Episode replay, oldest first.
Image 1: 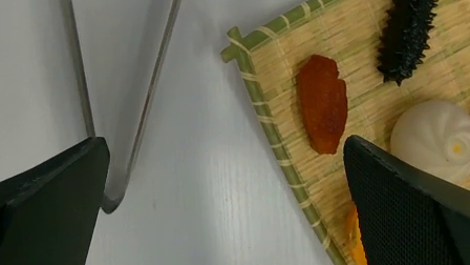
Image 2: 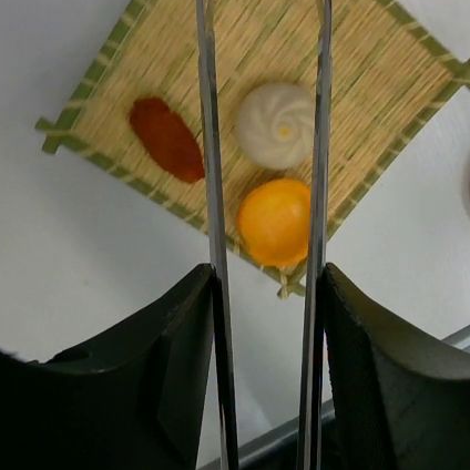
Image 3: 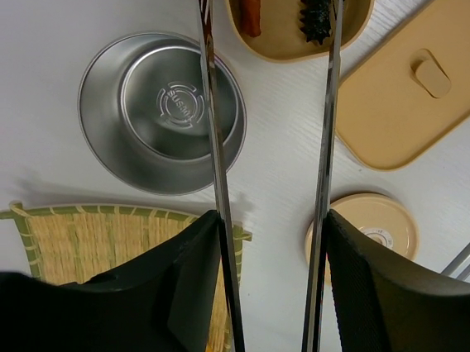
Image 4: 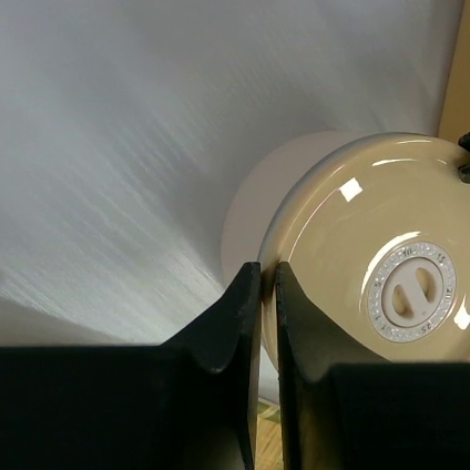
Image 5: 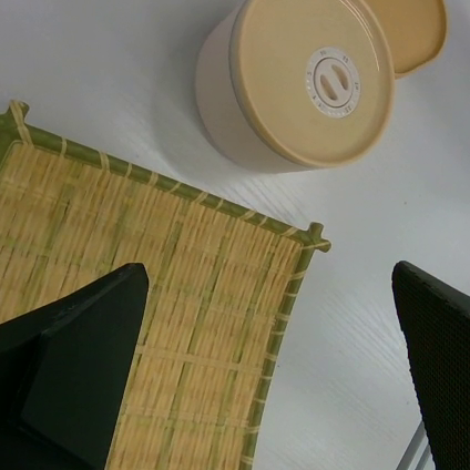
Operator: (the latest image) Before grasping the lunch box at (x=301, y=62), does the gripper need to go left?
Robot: No.
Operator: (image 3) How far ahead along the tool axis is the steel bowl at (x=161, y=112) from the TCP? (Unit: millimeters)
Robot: 137 mm.
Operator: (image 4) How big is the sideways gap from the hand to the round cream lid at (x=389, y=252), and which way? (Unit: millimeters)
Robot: 47 mm right.
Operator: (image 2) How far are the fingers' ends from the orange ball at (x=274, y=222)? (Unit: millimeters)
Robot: 159 mm.
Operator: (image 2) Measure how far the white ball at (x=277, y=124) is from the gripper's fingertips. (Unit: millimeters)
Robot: 153 mm.
